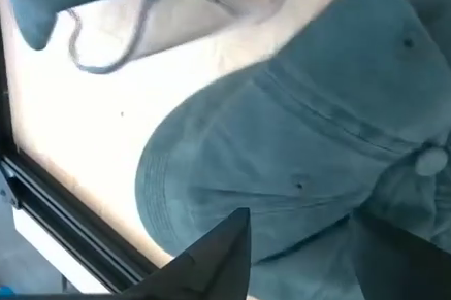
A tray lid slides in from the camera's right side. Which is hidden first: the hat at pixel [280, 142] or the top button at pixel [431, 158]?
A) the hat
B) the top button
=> B
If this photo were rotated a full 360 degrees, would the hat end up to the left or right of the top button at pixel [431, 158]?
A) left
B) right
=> A
